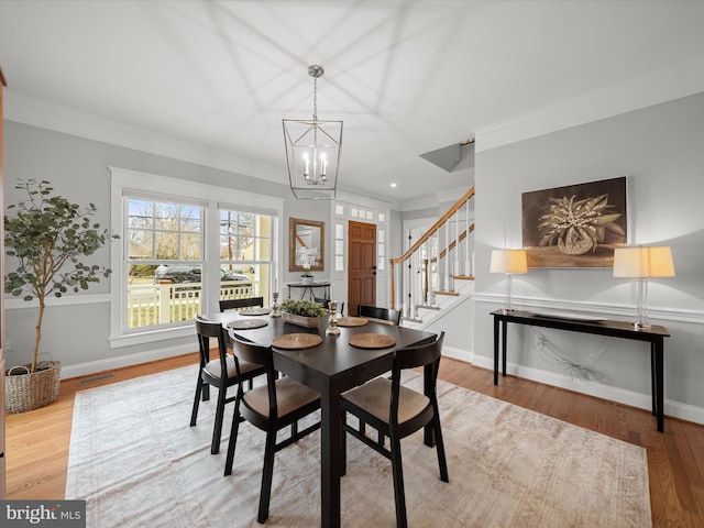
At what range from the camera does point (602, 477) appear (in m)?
1.68

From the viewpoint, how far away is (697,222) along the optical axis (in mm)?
2287

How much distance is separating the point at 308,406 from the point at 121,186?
3.35 m

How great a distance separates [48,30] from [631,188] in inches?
182

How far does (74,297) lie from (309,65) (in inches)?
129

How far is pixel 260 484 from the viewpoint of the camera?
5.40 feet

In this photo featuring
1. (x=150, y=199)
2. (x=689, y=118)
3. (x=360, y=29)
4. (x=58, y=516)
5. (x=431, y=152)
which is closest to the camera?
(x=58, y=516)

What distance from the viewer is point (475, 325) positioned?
349 cm

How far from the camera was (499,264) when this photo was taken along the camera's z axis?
9.64 feet

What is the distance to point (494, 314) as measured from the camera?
299cm

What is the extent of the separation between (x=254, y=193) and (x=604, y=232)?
4.27 meters

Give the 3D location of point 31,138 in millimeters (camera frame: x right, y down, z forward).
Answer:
(-3100, -1218, 2805)

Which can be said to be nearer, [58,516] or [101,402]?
[58,516]

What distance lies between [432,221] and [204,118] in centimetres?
499

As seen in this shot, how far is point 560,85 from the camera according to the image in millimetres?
2543

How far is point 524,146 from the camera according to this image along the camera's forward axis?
3.12 meters

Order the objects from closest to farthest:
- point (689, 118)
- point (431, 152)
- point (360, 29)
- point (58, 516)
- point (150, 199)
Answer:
point (58, 516) → point (360, 29) → point (689, 118) → point (150, 199) → point (431, 152)

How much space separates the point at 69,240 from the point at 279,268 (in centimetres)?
252

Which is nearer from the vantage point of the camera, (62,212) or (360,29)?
(360,29)

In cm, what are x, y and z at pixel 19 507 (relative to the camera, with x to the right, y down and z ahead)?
(-158, 115, 138)

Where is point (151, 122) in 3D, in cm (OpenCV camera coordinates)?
(-224, -157, 323)

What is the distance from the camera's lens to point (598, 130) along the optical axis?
8.79 ft
